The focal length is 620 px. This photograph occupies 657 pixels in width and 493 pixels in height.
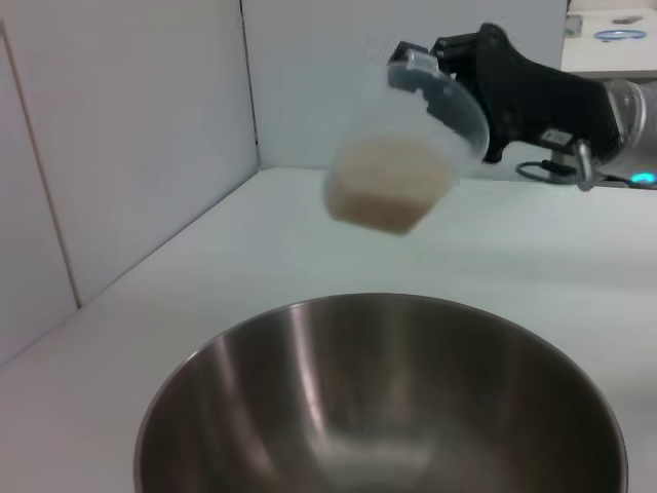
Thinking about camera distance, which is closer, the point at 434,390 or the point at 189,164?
the point at 434,390

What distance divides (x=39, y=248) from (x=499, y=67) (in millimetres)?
392

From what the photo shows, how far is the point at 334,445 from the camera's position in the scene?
397mm

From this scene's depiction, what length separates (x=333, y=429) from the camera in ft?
1.316

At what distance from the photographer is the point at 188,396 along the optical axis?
336 mm

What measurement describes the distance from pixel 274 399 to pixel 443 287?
0.799 ft

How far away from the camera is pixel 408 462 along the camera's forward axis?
0.384 meters

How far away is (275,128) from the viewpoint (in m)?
0.886

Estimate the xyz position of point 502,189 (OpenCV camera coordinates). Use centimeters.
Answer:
(22.5, -7.4, 78.2)

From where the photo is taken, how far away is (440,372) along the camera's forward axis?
0.393 meters

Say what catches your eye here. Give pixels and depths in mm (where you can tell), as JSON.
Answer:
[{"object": "bowl", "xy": [380, 402], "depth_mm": 404}, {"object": "grain cup", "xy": [400, 169]}]

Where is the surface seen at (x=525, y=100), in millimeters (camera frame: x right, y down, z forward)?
(134, -98, 414)

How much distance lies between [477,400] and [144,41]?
1.577 ft

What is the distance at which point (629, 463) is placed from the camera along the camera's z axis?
0.379 meters

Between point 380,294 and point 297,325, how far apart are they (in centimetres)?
5.7

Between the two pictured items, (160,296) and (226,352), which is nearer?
(226,352)

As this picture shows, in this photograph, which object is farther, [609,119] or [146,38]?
[146,38]

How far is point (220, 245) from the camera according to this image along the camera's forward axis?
2.251ft
